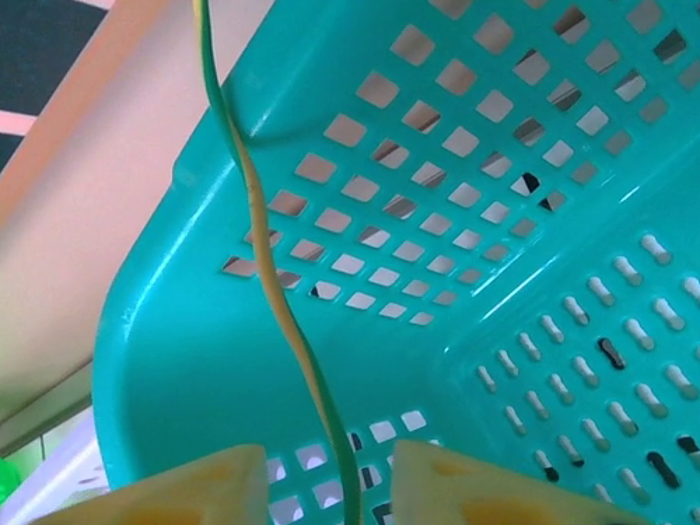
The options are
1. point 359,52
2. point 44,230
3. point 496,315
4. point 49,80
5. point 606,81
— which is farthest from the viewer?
point 44,230

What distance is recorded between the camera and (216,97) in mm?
107

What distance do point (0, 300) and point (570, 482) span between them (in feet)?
0.87

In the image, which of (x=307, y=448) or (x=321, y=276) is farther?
(x=307, y=448)

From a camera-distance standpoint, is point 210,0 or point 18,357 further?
point 18,357

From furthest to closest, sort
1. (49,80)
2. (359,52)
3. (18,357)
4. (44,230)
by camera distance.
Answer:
(18,357) > (44,230) > (49,80) > (359,52)

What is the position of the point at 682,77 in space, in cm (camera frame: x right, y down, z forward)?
(8.1, -4.5, 13.8)

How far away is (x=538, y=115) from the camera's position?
5.10 inches

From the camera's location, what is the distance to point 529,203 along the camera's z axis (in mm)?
153

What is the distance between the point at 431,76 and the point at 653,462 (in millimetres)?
119

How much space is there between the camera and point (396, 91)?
0.11m

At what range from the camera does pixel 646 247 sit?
0.517 feet

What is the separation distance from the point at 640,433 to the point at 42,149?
0.20 meters

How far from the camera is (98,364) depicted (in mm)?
139

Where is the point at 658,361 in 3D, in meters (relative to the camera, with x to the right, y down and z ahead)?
(0.082, 0.027, 0.151)

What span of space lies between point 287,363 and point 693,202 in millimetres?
118

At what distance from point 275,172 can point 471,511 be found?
0.07 meters

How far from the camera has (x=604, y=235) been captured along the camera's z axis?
6.33 inches

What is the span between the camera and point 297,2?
9.8 cm

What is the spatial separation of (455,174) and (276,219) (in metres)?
0.04

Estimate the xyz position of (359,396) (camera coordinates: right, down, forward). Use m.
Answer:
(0.003, 0.043, 0.177)

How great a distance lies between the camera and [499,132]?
0.423ft

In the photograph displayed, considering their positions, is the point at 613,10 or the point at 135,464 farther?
the point at 135,464
